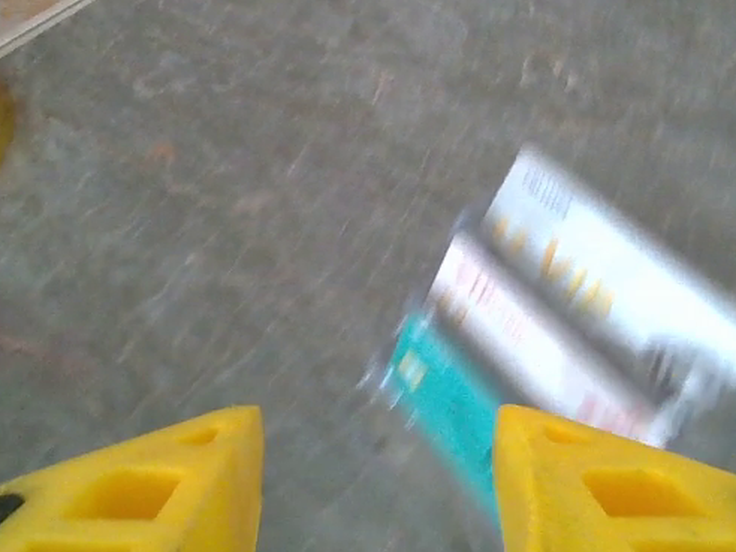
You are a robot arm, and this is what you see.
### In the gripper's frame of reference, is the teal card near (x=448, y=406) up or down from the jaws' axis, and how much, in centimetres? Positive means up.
-8.1

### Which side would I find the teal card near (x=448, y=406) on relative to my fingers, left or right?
right

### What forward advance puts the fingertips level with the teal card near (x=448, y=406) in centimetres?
9.0

